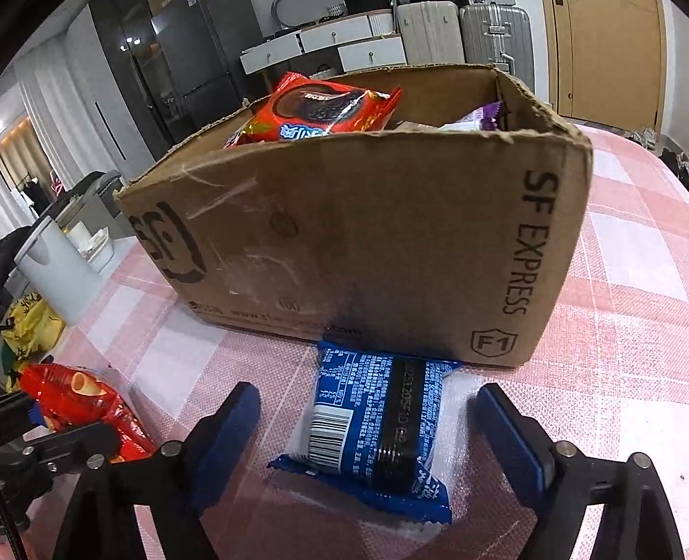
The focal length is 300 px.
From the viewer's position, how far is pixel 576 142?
0.049 meters

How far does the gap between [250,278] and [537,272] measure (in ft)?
0.384

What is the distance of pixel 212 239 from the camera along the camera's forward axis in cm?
12.3

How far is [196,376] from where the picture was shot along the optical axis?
0.581 ft

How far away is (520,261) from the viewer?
0.079 metres

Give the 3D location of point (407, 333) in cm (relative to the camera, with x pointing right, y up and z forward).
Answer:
(2.7, -2.3, 12.6)

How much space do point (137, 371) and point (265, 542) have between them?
0.571ft

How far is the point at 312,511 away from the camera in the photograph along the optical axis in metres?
0.104

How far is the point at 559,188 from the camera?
0.058 m

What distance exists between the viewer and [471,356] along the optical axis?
124 millimetres

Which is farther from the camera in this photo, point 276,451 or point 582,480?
point 276,451

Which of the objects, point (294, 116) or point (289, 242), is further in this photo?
point (294, 116)

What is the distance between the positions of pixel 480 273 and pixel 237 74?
262.0 cm

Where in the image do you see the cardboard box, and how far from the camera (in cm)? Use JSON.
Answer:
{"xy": [378, 242], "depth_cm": 9.4}

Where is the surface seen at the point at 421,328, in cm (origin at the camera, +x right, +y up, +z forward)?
(3.2, -2.0, 12.0)

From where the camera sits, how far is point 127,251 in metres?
0.674

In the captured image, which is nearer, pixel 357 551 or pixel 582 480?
pixel 582 480

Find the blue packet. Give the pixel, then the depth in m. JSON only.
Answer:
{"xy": [378, 424], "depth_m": 0.102}

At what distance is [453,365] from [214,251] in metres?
0.122
